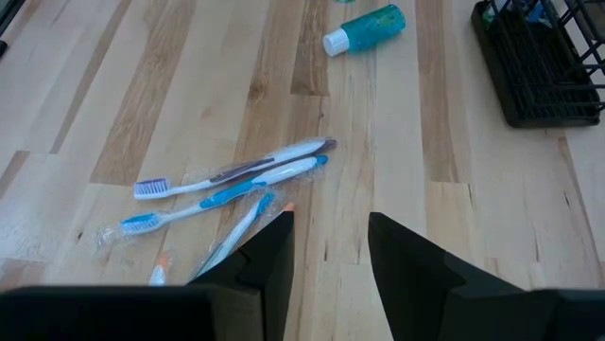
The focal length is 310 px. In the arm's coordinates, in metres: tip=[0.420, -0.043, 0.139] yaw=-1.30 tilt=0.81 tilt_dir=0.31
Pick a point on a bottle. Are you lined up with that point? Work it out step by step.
Bottle: at (376, 26)
Where the gripper would land if lowered vertically: (322, 277)
Offset right in the image ≈ 0.063 m
Offset up in the image ≈ 0.250 m
Image right, in the arm's axes = (cos(yaw), sin(yaw)) = (cos(-1.30), sin(-1.30)) = (0.267, -0.964)
Image up, in the arm's axes = (-sin(yaw), cos(yaw)) = (0.964, 0.267)
Move = offset right * image right + offset up * image up = 0.063 * (0.267, -0.964) + 0.250 * (0.964, 0.267) = (0.258, 0.006) m
Target = tip + move = (0.420, -0.043) + (0.258, 0.006) = (0.678, -0.037) m
Length of the move = sqrt(0.258^2 + 0.006^2) = 0.258 m
Lined up (within 0.02 m)? 0.258 >= 0.02, so no
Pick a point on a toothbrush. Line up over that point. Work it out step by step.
Toothbrush: at (142, 224)
Where the gripper would land if lowered vertically: (322, 277)
Offset right in the image ≈ -0.149 m
Offset up in the image ≈ 0.039 m
Image right, in the arm's axes = (cos(yaw), sin(yaw)) = (cos(-1.30), sin(-1.30)) = (0.267, -0.964)
Image up, in the arm's axes = (-sin(yaw), cos(yaw)) = (0.964, 0.267)
Move = offset right * image right + offset up * image up = -0.149 * (0.267, -0.964) + 0.039 * (0.964, 0.267) = (-0.002, 0.154) m
Target = tip + move = (0.420, -0.043) + (-0.002, 0.154) = (0.418, 0.111) m
Length of the move = sqrt((-0.002)^2 + 0.154^2) = 0.154 m
Already lined up (within 0.02 m)? 0.154 >= 0.02, so no
